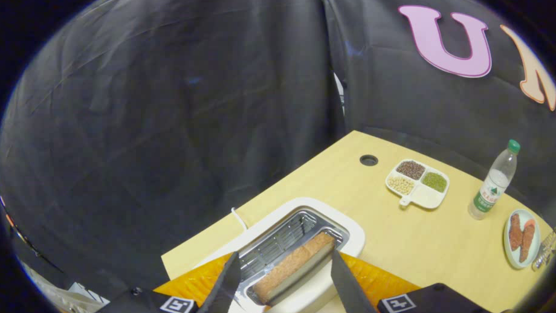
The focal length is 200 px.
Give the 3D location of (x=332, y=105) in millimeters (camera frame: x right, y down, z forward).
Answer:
(209, -234, 734)

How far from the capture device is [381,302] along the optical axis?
5.5 centimetres

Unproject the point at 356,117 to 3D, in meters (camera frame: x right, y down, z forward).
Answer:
(0.304, -0.183, 0.722)

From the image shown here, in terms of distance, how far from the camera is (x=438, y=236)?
26.4cm

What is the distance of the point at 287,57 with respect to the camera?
598 mm

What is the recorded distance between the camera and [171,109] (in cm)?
49.7

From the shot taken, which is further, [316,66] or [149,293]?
[316,66]

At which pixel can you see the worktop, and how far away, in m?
(413, 238), 0.283 m

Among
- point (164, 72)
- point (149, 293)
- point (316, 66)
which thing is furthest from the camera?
point (316, 66)

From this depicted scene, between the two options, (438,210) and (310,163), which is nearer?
(438,210)

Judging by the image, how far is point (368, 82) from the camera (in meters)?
0.615

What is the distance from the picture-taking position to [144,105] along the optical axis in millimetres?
443

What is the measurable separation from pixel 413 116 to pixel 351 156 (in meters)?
0.294

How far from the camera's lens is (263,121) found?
0.673m

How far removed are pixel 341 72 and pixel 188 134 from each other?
0.586 meters

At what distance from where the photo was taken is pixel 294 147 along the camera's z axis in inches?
30.31

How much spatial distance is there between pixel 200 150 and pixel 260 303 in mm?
544

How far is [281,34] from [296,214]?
2.103 feet
